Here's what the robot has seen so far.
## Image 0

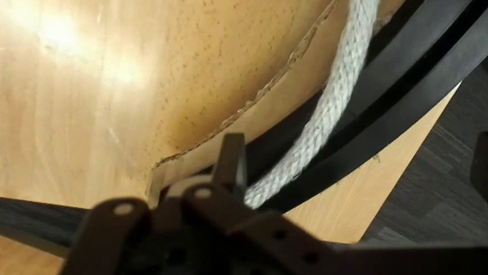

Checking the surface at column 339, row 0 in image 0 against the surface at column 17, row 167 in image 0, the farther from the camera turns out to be the surface at column 17, row 167 in image 0.
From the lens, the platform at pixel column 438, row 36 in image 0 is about 11.4 inches away.
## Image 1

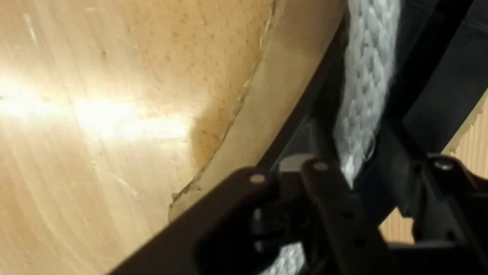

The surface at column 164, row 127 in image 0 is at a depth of 15.1 inches.
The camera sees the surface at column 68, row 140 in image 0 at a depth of 15.2 inches.
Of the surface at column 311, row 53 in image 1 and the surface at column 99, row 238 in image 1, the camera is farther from the surface at column 99, row 238 in image 1.
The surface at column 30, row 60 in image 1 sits 10.2 inches from the camera.
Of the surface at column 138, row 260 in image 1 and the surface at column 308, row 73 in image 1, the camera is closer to the surface at column 138, row 260 in image 1.
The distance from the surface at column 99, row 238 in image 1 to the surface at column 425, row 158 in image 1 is 10.0 inches.
